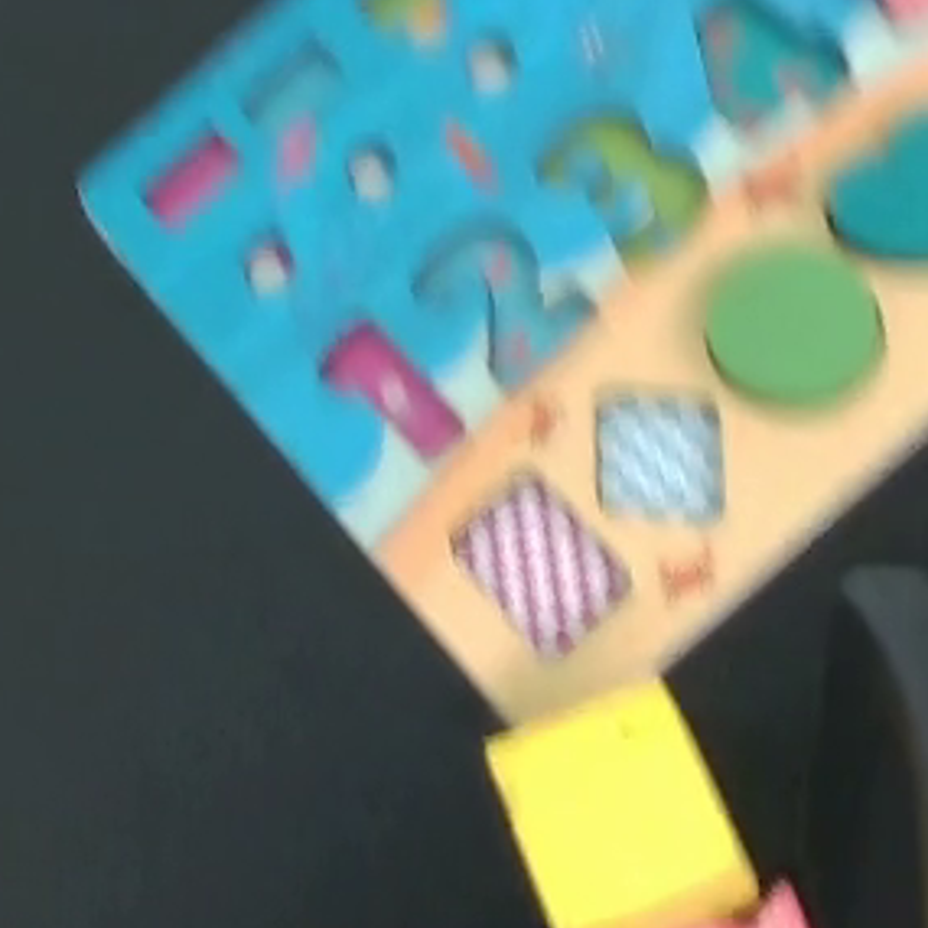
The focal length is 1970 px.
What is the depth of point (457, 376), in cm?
45.4
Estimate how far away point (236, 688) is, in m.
0.434
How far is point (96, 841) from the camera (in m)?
0.426
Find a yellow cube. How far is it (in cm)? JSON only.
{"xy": [620, 818], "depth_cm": 36.2}
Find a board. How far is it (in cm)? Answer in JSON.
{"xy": [473, 76], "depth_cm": 49.5}
